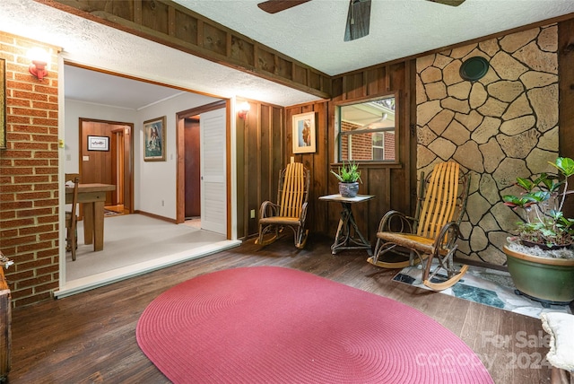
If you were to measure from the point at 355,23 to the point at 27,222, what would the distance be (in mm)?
2957

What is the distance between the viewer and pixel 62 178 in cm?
236

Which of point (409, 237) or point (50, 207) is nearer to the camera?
point (50, 207)

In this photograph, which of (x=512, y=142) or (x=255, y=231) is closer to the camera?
(x=512, y=142)

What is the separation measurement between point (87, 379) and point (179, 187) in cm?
426

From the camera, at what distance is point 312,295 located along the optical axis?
228cm

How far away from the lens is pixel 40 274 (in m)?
2.24

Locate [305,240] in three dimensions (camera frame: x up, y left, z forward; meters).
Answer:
(-0.67, -0.25, 3.74)

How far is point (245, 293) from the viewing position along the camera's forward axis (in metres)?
2.31

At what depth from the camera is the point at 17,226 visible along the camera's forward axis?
213 centimetres

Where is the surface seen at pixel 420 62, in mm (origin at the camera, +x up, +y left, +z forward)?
(1566, -1610, 3303)

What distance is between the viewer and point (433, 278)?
2631 mm

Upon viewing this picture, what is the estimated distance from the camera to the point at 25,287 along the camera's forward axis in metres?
2.16

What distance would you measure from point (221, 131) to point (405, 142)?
2.74m

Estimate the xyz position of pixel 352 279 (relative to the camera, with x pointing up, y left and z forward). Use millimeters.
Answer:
(-847, -638, 2646)

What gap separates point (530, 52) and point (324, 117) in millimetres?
2400

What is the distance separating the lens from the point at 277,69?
321 cm

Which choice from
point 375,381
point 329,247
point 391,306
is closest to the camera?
point 375,381

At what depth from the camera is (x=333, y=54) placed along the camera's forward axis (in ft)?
10.7

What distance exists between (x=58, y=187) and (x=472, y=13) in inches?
155

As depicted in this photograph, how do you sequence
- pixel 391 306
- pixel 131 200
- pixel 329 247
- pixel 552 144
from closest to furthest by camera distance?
1. pixel 391 306
2. pixel 552 144
3. pixel 329 247
4. pixel 131 200

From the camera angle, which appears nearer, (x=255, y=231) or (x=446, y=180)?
(x=446, y=180)

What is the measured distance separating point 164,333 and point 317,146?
10.8 feet
